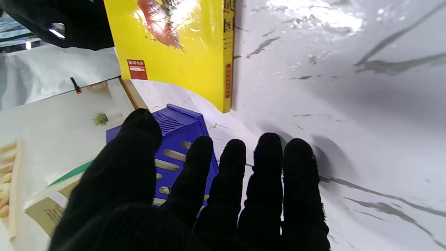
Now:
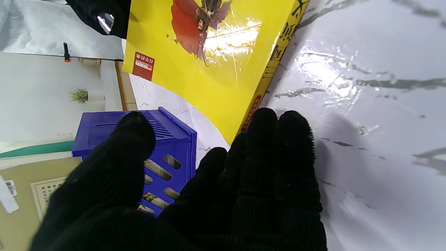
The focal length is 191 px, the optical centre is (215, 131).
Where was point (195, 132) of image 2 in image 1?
[201, 115]
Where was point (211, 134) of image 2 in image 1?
[211, 111]
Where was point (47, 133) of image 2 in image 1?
[86, 160]
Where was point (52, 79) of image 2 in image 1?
[73, 113]
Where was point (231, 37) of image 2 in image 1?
[190, 22]
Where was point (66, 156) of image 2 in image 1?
hidden
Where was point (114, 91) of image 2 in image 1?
[127, 105]
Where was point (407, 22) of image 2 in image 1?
out of view
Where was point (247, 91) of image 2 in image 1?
[222, 61]
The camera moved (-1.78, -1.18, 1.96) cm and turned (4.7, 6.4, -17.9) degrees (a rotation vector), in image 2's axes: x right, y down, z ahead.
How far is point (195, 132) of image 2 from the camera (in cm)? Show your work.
In image 1: (201, 115)
Lens distortion: small
Corrected for the turn = (201, 115) rotated by (-4.7, -6.4, 17.9) degrees = (183, 123)
Parallax in x = 183 - 195 = -12 px
Pixels from centre = 183 - 215 = -32 px
Depth = (focal length * move right - pixels from centre * move ahead) / parallax = (191 * (-1.78) - (-32) * 1.96) / (-12) = (-339.98 - (-62.72)) / (-12) = -277.26 / (-12) = 23.1 cm
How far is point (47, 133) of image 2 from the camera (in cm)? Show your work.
In image 1: (86, 160)
Lens distortion: small
Corrected for the turn = (86, 160) rotated by (-4.7, -6.4, 17.9) degrees = (46, 130)
Parallax in y = 130 - 133 = -3 px, too small to triangulate
Depth ≈ 67.6 cm
